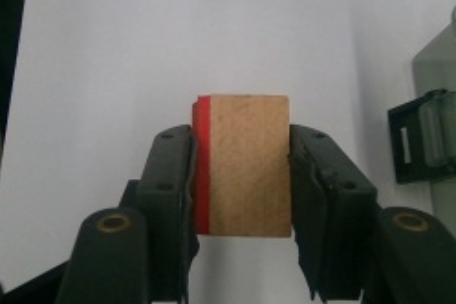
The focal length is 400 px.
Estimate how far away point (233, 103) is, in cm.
8.4
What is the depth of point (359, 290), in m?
0.074
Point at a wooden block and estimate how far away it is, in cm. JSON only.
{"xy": [249, 165], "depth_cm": 8.3}
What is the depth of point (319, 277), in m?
0.074
